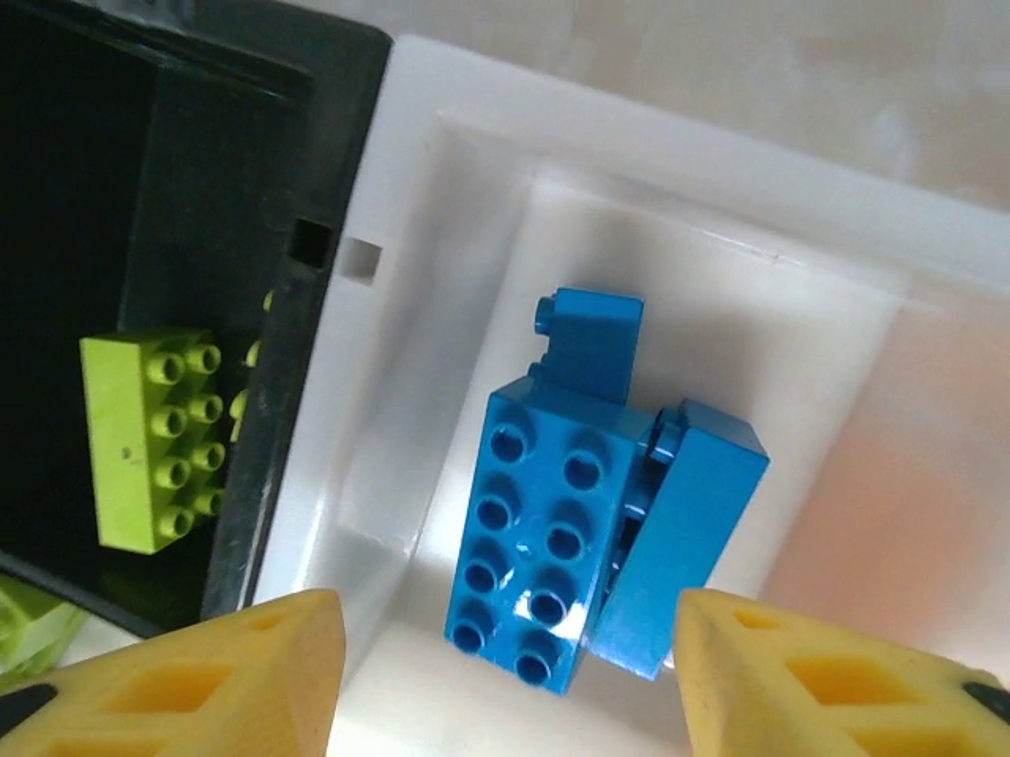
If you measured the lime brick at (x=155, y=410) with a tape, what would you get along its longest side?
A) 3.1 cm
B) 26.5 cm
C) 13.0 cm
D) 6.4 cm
D
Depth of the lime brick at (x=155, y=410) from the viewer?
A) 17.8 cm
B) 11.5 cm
A
